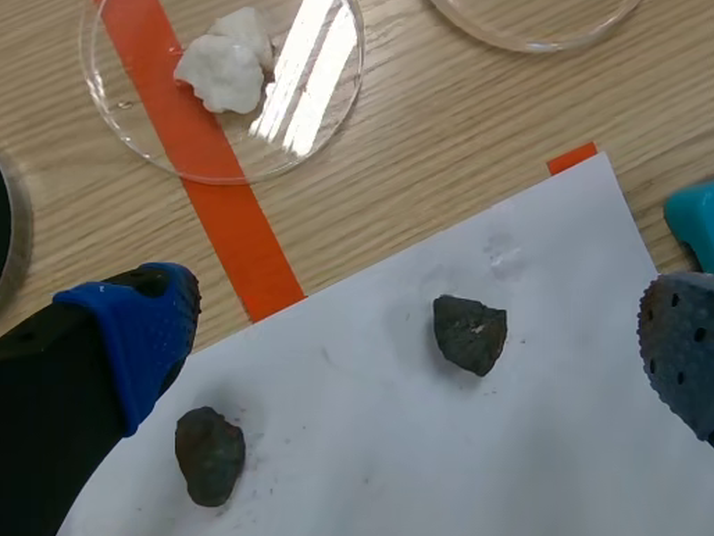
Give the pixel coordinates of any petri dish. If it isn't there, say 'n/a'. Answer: x=313, y=107
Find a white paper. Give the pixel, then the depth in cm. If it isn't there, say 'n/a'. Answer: x=492, y=497, 18.2 centimetres
